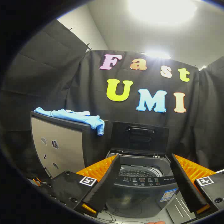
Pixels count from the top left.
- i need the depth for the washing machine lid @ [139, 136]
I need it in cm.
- 59.9 cm
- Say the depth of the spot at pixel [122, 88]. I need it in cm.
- 121.9 cm
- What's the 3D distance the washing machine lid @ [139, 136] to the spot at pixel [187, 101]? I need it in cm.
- 92.2 cm
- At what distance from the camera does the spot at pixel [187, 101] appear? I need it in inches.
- 39.8 in
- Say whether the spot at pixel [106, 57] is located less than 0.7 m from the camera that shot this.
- No
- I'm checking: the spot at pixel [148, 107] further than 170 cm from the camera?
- No
